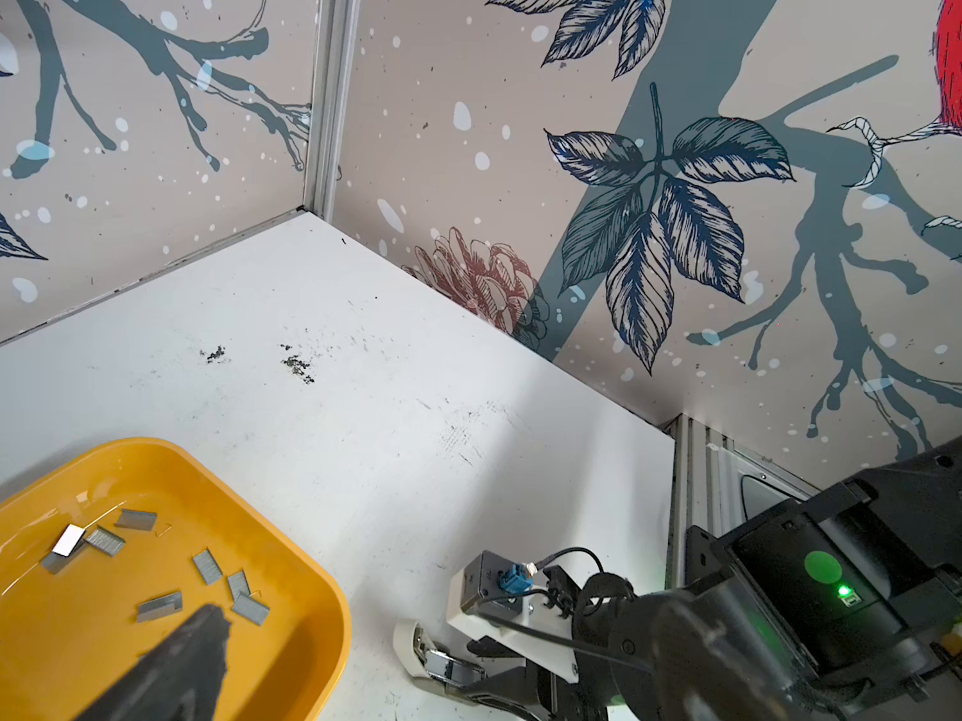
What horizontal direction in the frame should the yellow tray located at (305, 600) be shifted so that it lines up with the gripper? right
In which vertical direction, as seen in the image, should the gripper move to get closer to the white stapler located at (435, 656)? down
